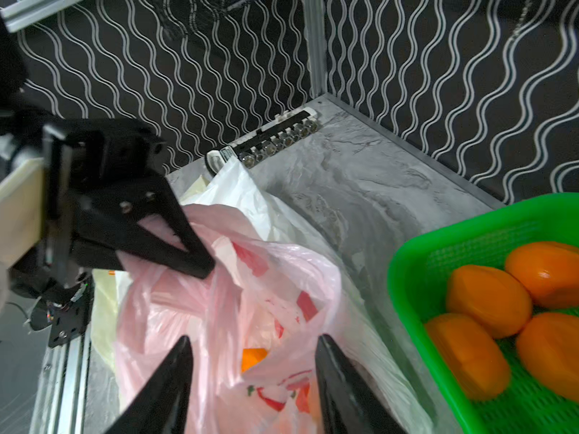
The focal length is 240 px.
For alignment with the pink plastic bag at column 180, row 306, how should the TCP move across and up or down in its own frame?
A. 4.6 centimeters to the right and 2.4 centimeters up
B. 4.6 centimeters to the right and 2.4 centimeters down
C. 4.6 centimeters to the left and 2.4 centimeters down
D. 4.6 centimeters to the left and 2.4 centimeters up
C.
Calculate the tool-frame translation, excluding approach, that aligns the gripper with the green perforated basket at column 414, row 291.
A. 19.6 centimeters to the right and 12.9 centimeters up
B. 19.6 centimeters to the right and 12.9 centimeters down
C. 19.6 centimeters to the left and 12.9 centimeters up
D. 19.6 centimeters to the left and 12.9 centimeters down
B.
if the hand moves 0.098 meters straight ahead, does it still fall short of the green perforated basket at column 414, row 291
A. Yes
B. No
A.
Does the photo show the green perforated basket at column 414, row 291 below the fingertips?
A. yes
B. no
B.
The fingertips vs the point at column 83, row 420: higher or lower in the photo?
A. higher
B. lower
A.
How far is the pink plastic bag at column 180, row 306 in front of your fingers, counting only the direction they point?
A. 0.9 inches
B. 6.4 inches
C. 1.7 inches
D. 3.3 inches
C.
